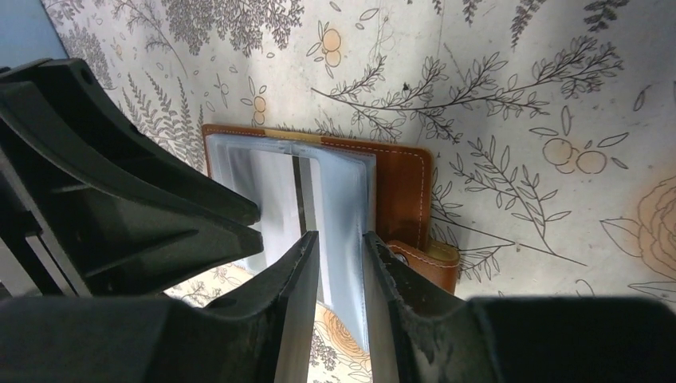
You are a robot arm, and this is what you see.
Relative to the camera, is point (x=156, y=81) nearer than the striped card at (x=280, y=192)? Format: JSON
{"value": false}
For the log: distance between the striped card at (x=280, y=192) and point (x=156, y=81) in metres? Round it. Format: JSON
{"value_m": 0.14}
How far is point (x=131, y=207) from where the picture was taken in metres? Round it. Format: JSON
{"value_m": 0.15}
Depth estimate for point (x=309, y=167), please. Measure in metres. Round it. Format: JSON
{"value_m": 0.18}
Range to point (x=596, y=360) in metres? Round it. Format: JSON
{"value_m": 0.03}
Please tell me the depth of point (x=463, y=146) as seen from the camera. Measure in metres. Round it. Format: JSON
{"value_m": 0.14}
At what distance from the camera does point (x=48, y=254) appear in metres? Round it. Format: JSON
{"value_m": 0.14}
